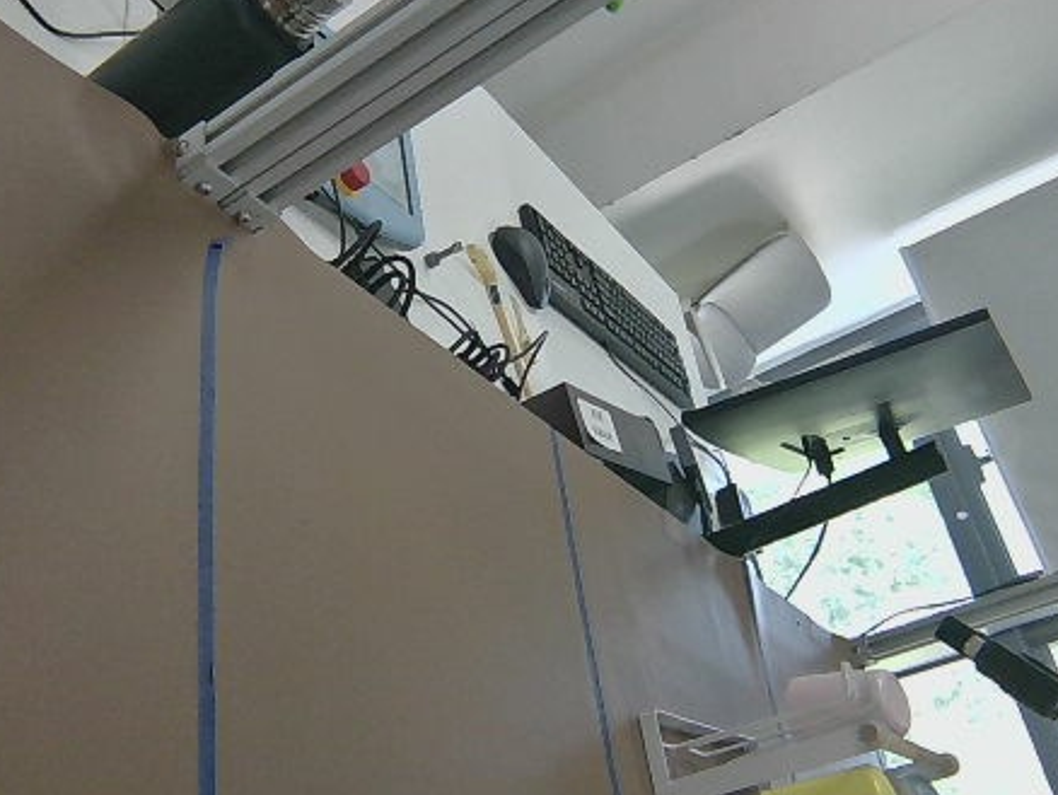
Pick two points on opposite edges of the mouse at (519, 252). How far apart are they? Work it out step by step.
Physical size ≈ 9.8 cm
Opposite edges: (502, 227), (548, 295)
Size in the image = √((548 − 502)² + (295 − 227)²) = 82 px
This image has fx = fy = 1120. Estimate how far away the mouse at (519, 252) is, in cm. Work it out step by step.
Distance from the camera = focal length × physical size / size in the image = 1120 × 9.8 / 82 = 133.9 cm
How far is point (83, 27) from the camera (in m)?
0.815
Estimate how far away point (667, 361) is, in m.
1.667
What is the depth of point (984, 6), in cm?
221.9
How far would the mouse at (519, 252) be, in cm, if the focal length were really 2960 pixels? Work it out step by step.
Distance from the camera = focal length × physical size / size in the image = 2960 × 9.8 / 82 = 353.8 cm
